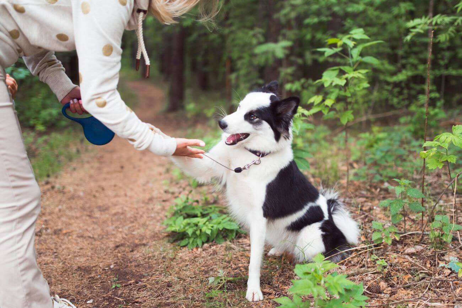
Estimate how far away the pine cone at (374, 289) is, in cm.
239.5
